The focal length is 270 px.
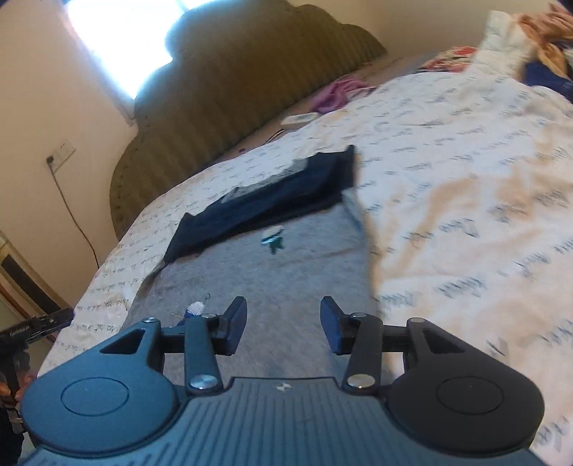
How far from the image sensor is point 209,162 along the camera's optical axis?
119.5 centimetres

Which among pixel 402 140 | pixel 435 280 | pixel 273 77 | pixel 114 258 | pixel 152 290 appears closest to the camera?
pixel 435 280

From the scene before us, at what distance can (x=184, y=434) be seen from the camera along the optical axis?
0.04 metres

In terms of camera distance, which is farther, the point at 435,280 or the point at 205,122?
the point at 205,122

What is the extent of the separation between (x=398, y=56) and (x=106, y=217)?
193.9cm

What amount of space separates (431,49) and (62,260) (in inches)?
96.50

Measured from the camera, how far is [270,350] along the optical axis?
0.23m

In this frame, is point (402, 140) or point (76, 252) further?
point (76, 252)

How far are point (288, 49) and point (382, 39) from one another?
36.28 inches

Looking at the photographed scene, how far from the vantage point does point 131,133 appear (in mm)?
1014

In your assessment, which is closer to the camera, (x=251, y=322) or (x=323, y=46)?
(x=251, y=322)

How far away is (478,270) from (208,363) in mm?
209

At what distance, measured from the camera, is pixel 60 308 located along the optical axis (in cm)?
82.2

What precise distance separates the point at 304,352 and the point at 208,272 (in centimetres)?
22.5

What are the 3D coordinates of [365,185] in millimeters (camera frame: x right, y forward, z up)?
(111, 348, 77)

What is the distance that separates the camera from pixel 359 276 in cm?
23.7

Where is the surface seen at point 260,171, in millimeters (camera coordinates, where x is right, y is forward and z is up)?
(-53, 598, 159)

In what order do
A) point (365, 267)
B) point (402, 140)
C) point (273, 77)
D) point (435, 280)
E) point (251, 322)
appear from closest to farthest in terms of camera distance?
1. point (435, 280)
2. point (365, 267)
3. point (251, 322)
4. point (402, 140)
5. point (273, 77)

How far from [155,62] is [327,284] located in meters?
1.35

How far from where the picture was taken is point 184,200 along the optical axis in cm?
73.8

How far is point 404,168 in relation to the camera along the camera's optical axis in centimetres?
32.4

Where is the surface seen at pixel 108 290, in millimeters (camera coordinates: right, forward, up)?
(-452, 577, -126)

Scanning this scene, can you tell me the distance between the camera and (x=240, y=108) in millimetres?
1195
